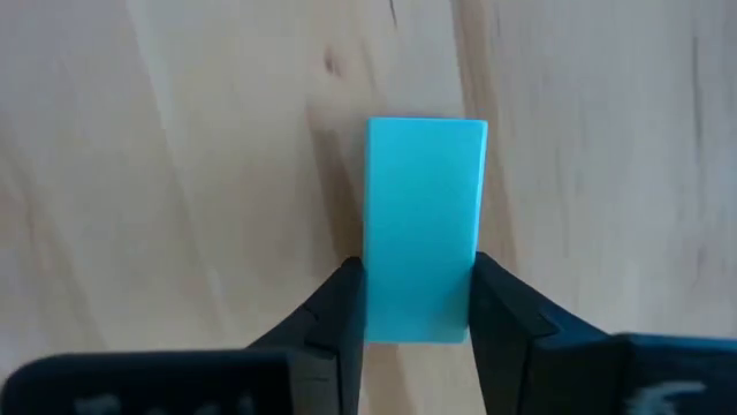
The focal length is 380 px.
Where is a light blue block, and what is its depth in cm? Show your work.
Location: (426, 151)
Opposite edges: (419, 342), (427, 119)
Apparent size = sqrt((427 - 419)**2 + (342 - 119)**2) = 223 px
Physical size ~ 5.7 cm
Depth = focal length * physical size / apparent size = 380 * 5.7 / 223 = 9.7 cm
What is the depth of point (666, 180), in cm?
10.1
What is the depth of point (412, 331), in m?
0.10
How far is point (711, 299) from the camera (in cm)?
10.9
